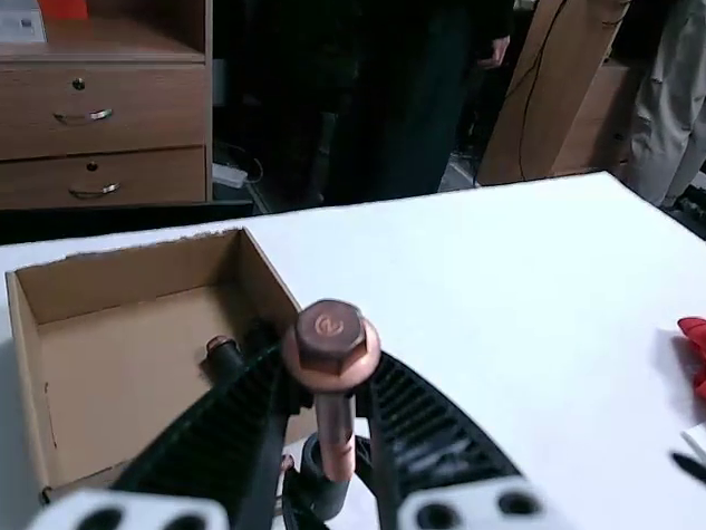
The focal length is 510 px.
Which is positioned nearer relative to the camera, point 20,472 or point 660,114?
point 20,472

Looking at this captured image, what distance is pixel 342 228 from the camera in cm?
45.7

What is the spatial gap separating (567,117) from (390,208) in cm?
106.1

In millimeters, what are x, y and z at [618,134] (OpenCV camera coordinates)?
(768, -378, 1483)

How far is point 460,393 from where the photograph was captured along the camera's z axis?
1.136 ft

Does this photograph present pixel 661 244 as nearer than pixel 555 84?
Yes

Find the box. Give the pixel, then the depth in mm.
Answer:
(129,271), 327 mm

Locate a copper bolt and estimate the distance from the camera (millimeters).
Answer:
(330, 338), 107 millimeters

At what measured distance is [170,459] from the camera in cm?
8.6

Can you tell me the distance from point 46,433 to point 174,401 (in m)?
0.07

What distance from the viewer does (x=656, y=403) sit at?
1.236 feet

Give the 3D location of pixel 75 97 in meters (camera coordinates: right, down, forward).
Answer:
(-0.455, -0.274, 0.821)

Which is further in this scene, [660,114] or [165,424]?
[660,114]

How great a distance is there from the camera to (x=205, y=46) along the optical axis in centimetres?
88.6

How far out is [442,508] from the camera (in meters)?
0.08

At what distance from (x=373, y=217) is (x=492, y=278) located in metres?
0.12

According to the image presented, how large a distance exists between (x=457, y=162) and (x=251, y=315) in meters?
1.50

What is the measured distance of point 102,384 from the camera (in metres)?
0.29

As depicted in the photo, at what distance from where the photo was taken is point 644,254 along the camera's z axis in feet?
1.73
